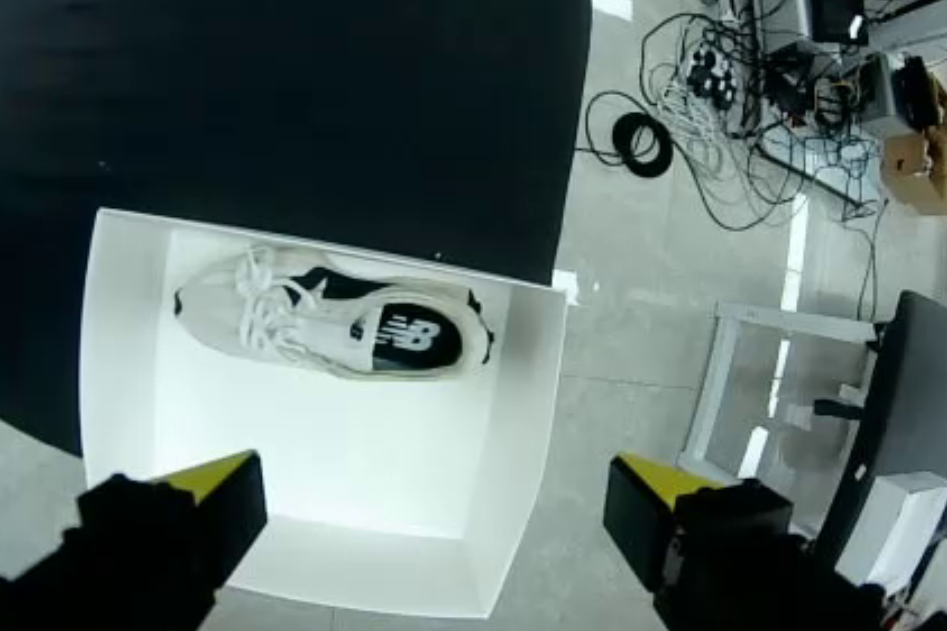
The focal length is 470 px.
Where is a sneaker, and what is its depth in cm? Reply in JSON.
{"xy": [288, 306], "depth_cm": 38.4}
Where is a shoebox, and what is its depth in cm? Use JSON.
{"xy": [402, 486], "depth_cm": 48.2}
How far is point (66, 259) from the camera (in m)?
0.436
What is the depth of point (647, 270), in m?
1.295
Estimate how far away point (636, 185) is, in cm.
127.4
